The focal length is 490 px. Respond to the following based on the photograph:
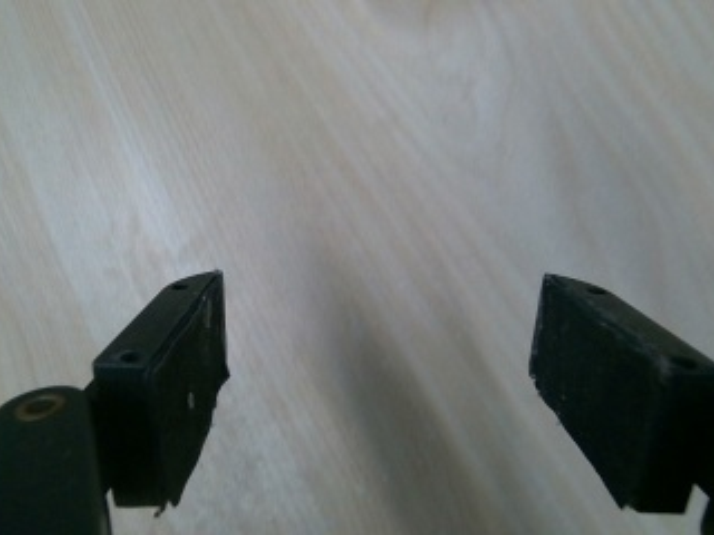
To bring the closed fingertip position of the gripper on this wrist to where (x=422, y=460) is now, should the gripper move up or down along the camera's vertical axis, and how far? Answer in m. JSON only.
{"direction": "down", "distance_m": 0.044}

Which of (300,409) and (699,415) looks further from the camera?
(300,409)

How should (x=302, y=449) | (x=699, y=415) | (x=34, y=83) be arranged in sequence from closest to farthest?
(x=699, y=415)
(x=302, y=449)
(x=34, y=83)

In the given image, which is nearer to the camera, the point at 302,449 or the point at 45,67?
the point at 302,449

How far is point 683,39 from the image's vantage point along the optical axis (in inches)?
5.67

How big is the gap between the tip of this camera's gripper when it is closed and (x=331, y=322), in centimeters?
2.9

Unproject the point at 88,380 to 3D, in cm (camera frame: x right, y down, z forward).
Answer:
(-8.1, 3.4, 14.0)

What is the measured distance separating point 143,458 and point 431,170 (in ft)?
0.353

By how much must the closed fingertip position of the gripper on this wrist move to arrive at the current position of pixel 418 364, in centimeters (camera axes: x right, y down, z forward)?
(1.4, 1.8, 2.3)

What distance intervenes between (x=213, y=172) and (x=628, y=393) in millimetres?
122

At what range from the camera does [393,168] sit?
0.471 feet

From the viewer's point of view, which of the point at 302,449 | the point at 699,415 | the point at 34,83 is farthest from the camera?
the point at 34,83

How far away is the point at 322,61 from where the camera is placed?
5.89 inches

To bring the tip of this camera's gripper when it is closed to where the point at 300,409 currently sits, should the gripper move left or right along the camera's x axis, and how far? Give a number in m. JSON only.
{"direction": "left", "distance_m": 0.019}

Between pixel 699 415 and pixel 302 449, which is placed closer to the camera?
pixel 699 415

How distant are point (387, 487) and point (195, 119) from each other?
12.3 cm

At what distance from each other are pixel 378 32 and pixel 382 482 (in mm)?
133

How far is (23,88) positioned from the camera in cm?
15.5

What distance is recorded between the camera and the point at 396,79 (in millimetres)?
147

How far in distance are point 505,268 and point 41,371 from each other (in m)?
0.141

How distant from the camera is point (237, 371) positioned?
5.44 inches

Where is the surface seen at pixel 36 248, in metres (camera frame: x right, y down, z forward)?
(-0.101, -0.006, 0.147)

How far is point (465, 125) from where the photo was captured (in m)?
0.144

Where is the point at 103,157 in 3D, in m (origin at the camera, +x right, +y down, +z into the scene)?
(-0.081, -0.035, 0.150)

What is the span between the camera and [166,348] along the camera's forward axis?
7.0 cm

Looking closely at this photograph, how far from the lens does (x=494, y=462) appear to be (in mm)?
131

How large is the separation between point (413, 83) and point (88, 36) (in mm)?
109
